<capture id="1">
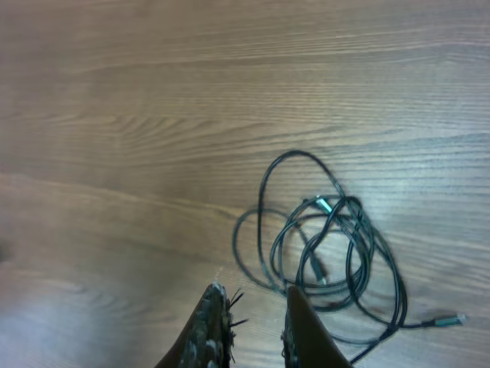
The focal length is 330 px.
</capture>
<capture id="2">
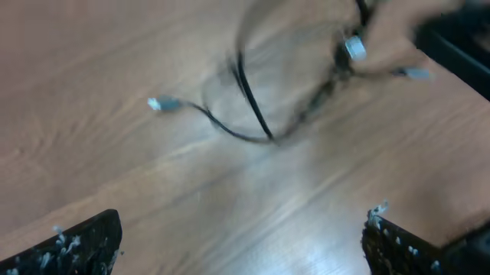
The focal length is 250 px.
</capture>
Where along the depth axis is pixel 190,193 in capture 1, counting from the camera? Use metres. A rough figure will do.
0.49
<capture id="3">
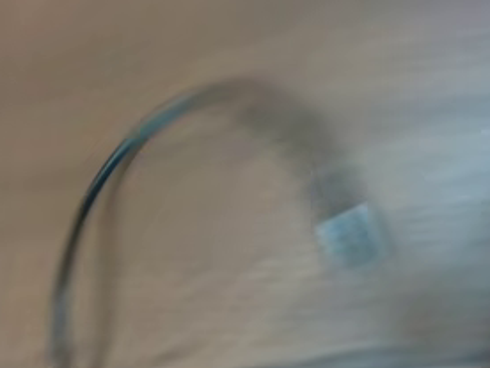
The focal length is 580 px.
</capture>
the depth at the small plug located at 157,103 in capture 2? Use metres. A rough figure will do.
0.43
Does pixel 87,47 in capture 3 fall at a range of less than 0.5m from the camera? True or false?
true
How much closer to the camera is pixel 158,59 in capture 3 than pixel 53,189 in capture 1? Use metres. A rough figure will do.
0.33
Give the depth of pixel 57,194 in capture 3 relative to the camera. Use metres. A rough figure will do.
0.30
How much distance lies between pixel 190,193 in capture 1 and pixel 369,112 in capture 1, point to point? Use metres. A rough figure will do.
0.27
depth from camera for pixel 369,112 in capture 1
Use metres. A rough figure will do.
0.39
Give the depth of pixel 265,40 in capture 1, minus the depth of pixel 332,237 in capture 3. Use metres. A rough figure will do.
0.23
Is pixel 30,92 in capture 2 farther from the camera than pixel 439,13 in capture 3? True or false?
true
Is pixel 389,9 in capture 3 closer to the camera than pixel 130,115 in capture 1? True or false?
true
